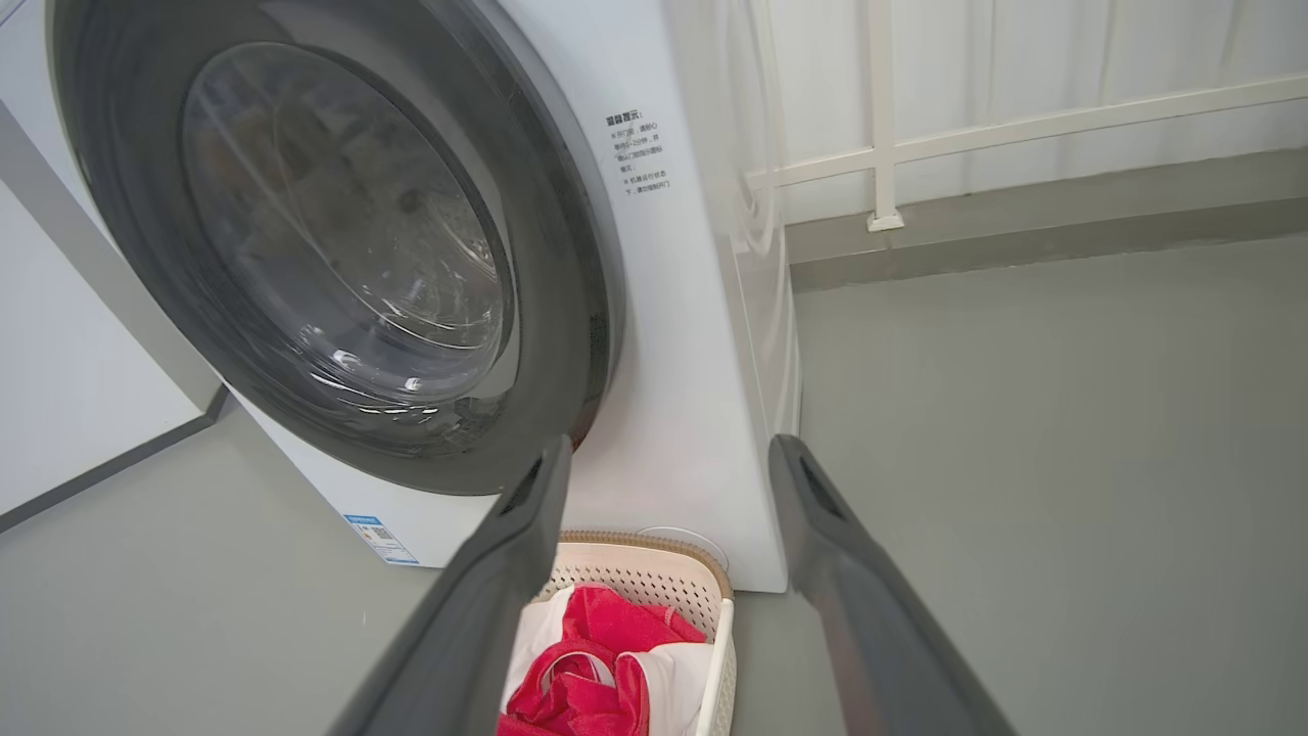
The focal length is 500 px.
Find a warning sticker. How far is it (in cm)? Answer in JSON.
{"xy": [634, 131], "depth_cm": 30.7}
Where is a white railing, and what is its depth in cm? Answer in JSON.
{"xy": [874, 159], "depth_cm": 114.2}
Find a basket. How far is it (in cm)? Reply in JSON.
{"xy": [660, 570], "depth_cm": 54.2}
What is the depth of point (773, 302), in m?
0.593
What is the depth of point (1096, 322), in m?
0.844
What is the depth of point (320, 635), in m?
0.772
